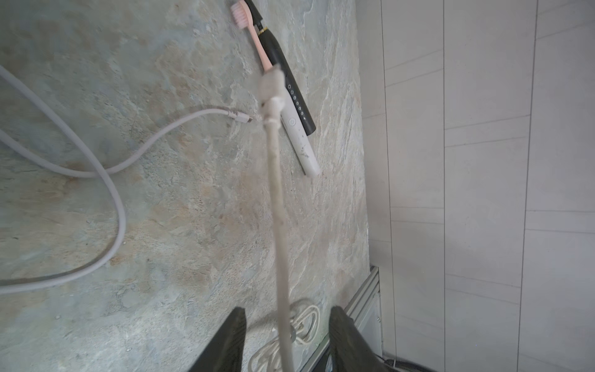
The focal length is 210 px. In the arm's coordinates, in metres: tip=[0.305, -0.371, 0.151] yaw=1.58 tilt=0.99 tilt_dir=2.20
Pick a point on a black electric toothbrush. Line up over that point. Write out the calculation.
Black electric toothbrush: pixel (269, 43)
Where the gripper would land: (168, 263)
Error right in the image: about 0.098 m
Error up in the image: about 0.227 m
Image right, in the arm's axes = (cos(yaw), sin(yaw)) = (cos(1.58), sin(1.58)) = (-0.009, 1.000)
Image up, in the arm's axes = (-sin(yaw), cos(yaw)) = (-1.000, -0.009)
Move = error right * image right + error up * image up = 0.098 * (-0.009, 1.000) + 0.227 * (-1.000, -0.009) = (-0.228, 0.096) m
Goal = tip + move = (0.305, -0.371) + (-0.228, 0.096) = (0.077, -0.275) m
Distance to move = sqrt((-0.228)^2 + 0.096^2) = 0.247 m
Lined up before moving (within 0.02 m)? 0.247 >= 0.02, so no
